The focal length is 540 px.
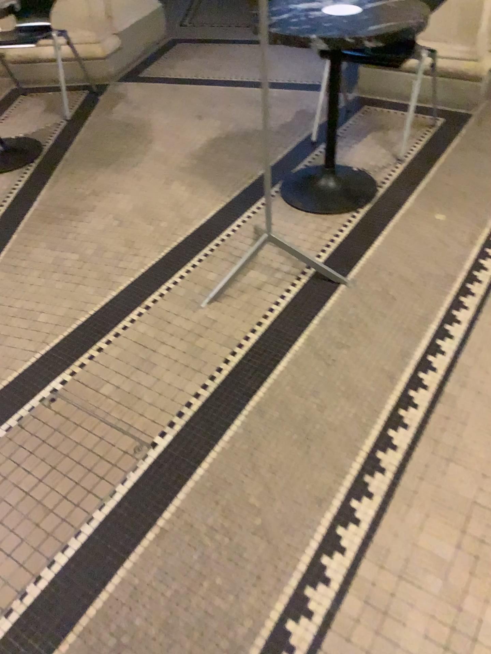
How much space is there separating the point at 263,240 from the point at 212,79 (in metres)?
2.05

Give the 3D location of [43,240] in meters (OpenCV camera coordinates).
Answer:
(-0.86, -0.34, 2.30)

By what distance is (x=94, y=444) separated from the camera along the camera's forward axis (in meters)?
1.50

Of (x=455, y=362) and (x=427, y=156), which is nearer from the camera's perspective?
(x=455, y=362)

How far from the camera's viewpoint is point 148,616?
1.16m

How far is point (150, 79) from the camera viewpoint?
3.77 m

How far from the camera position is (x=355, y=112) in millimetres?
3082

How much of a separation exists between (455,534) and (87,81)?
361cm

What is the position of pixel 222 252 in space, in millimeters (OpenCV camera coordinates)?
(-87, -267, 2150)

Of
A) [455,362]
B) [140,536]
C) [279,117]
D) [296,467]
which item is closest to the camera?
[140,536]

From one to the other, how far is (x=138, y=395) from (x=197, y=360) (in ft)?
0.72

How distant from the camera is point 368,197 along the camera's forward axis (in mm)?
2387

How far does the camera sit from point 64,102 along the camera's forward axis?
11.7ft

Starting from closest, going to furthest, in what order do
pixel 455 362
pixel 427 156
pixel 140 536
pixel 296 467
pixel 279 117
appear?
1. pixel 140 536
2. pixel 296 467
3. pixel 455 362
4. pixel 427 156
5. pixel 279 117

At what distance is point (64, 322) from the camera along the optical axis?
6.24 ft

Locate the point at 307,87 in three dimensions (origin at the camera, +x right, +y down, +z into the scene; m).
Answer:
(0.40, -1.49, 3.46)

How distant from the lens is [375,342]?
1731 millimetres

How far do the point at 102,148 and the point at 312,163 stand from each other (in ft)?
3.84

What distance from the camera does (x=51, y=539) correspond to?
130cm

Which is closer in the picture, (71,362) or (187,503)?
(187,503)

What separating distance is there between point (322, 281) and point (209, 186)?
0.89 meters

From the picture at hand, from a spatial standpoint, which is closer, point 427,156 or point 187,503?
point 187,503

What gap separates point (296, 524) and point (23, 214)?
6.25 ft
